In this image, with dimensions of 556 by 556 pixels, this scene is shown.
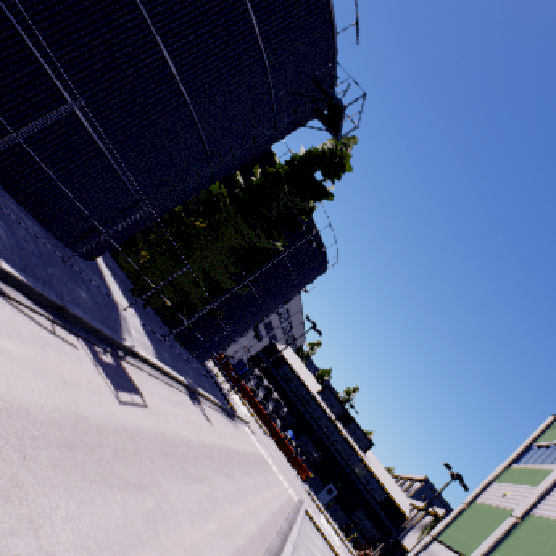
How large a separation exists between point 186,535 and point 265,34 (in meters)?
14.8

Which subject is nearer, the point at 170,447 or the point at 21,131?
the point at 21,131

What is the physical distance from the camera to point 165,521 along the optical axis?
944cm

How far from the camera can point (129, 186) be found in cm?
1842

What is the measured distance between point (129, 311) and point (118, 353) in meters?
7.08

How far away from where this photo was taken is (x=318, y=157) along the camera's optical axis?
104 ft

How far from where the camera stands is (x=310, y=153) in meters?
31.2

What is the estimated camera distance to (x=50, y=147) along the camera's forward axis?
1575cm

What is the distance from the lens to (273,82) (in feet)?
61.3

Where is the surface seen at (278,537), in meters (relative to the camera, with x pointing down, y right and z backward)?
(9.10, 0.11, -18.77)

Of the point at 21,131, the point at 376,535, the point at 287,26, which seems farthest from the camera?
the point at 376,535

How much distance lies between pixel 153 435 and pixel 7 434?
657cm

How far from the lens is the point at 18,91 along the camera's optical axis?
14.5 m

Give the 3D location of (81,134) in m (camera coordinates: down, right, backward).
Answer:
(-4.36, -5.80, -15.99)

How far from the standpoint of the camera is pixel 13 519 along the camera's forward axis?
5.47 metres

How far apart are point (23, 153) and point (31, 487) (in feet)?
39.0

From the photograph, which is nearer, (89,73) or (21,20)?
(21,20)

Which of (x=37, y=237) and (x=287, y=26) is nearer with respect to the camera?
(x=37, y=237)

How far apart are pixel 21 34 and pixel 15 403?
10919mm

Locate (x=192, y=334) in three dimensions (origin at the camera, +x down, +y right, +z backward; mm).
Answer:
(3709, -5597, -36076)

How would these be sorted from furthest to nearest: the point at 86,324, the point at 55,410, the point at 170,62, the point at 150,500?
the point at 170,62
the point at 86,324
the point at 150,500
the point at 55,410

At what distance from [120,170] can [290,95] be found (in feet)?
23.3

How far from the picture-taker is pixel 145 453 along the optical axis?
11185mm
